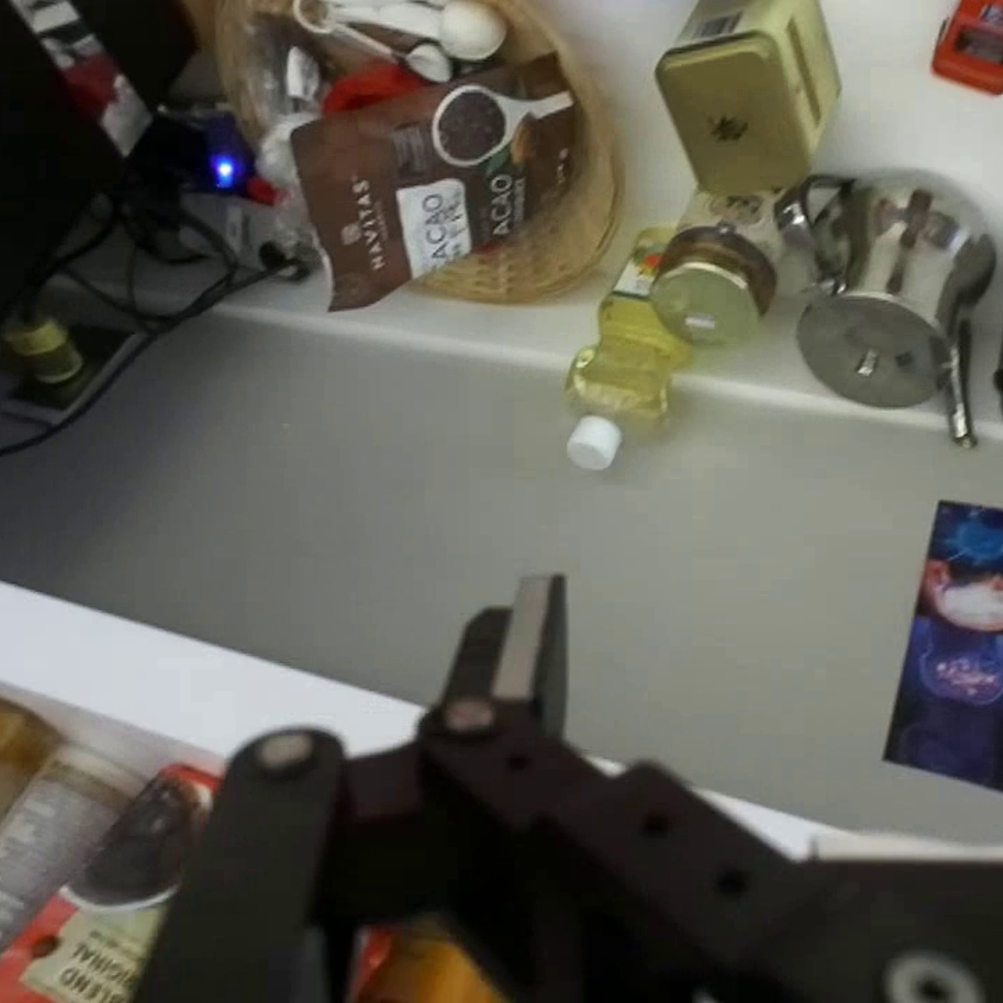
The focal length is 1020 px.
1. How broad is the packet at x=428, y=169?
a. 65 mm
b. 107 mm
b
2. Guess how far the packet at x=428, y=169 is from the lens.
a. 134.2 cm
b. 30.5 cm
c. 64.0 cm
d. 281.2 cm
c
